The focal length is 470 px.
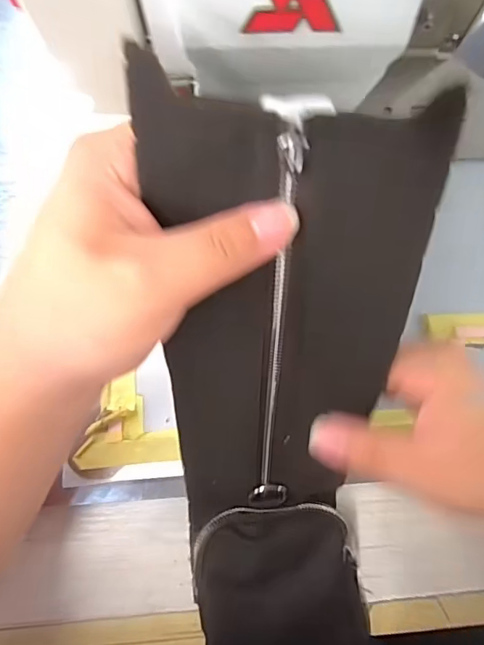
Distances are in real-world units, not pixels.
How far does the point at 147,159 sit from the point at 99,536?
0.298 metres

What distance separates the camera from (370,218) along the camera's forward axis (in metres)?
0.187

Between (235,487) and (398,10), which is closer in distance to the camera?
(398,10)

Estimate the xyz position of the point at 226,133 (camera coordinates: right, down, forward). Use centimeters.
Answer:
(-0.4, -6.8, 17.0)

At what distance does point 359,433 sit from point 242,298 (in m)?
0.091

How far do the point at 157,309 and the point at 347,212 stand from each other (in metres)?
0.085

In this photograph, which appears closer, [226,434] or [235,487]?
[226,434]

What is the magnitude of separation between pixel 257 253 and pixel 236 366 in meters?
0.087

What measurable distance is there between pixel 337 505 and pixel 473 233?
0.814ft

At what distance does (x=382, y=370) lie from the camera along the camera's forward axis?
0.230 meters

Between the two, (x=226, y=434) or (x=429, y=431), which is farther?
(x=226, y=434)

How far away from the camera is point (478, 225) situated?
37.7cm

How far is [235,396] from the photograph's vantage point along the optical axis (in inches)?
10.73

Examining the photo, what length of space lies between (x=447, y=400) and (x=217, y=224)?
145mm

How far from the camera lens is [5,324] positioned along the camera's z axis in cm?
18.5

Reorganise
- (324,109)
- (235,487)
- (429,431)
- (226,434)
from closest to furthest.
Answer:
(324,109)
(429,431)
(226,434)
(235,487)

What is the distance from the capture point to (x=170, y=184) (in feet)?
0.587

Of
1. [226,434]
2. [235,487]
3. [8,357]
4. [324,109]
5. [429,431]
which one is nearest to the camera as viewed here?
[324,109]

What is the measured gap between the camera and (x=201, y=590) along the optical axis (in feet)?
1.088

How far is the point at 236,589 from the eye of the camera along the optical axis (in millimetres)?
323

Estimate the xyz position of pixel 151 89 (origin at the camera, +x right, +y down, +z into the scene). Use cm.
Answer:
(-3.0, -7.8, 16.1)

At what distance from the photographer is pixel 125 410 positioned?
348mm

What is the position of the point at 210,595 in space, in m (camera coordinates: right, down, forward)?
(-0.020, 0.191, 0.328)
